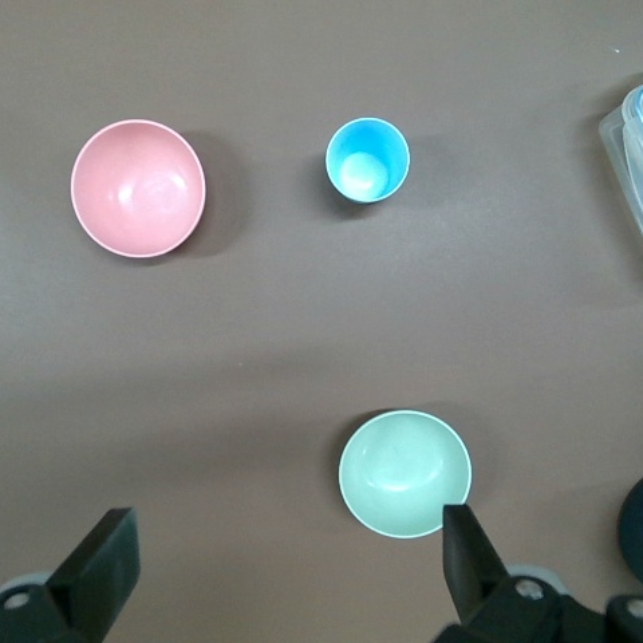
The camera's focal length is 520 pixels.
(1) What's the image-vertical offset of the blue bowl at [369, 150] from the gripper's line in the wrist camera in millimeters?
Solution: 195 up
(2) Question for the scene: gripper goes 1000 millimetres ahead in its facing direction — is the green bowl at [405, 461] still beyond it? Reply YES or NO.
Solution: NO
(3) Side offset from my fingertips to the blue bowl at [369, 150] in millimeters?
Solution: 59 to the right
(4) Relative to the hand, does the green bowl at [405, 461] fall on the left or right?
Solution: right
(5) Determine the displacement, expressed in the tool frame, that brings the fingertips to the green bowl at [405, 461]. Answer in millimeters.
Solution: 102 to the right, 141 down, 398 forward
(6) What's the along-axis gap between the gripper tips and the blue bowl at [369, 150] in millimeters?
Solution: 400
